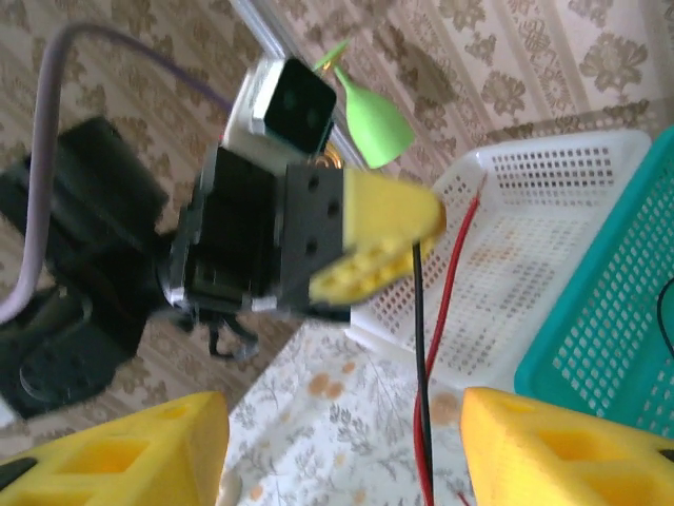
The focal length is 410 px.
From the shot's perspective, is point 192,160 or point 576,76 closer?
point 576,76

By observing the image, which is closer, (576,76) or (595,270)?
(595,270)

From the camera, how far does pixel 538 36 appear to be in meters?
0.49

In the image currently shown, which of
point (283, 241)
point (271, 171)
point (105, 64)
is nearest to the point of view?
point (283, 241)

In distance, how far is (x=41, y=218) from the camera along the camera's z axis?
0.19 meters

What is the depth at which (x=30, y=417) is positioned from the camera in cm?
22.9

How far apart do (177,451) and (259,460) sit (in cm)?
58.0

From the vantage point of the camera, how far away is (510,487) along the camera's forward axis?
0.07m

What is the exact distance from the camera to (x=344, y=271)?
0.534 ft

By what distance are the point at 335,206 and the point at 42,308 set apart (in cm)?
18.7

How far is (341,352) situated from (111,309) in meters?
0.44

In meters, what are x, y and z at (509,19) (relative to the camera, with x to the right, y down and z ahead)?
(0.207, -0.286, 0.499)

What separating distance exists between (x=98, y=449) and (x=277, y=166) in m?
0.17

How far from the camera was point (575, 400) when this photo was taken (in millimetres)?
331

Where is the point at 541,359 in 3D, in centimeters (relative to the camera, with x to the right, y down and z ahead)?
(15.8, 8.4, 31.9)

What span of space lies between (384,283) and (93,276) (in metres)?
0.16

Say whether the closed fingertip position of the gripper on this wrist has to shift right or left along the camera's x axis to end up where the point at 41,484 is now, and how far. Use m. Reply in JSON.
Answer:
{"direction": "left", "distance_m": 0.044}

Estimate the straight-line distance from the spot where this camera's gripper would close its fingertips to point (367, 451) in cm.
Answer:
43.6

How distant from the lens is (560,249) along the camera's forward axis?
0.52 meters

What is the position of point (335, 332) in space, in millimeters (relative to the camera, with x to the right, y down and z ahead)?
(-8, 133, 687)

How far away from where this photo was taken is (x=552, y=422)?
0.07 meters

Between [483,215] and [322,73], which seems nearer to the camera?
[322,73]

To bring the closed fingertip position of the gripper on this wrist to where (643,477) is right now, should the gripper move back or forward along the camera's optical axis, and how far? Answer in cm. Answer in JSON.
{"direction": "back", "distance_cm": 3.5}

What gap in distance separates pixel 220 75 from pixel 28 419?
646mm

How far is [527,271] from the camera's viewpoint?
1.723ft

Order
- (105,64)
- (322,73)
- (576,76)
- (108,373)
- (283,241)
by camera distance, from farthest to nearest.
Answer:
(105,64) → (322,73) → (576,76) → (108,373) → (283,241)

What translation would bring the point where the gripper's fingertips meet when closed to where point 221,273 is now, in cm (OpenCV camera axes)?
(-5.2, -2.7, 8.3)
